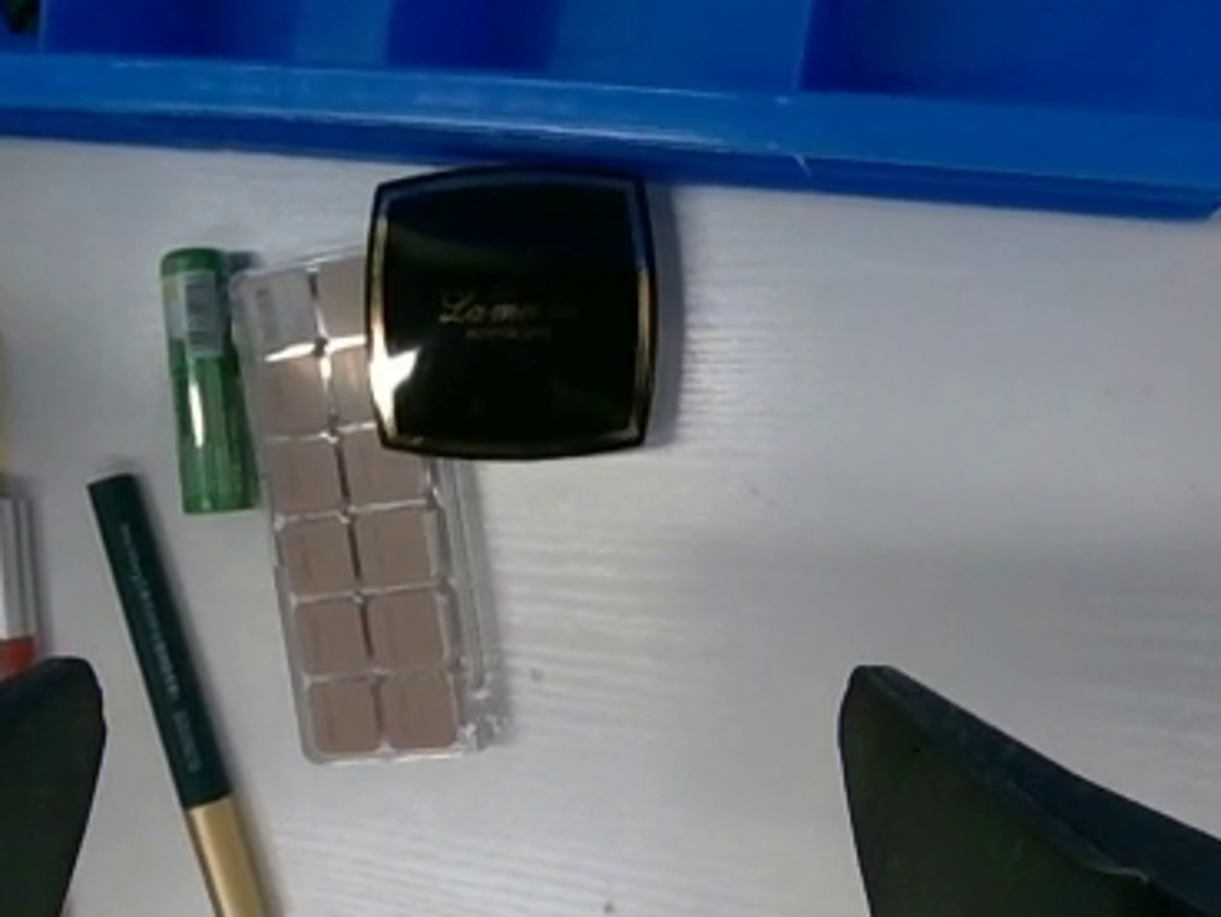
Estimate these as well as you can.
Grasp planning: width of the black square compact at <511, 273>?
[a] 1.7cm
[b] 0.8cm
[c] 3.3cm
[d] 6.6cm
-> d
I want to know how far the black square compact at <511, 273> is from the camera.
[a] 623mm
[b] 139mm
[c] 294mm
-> c
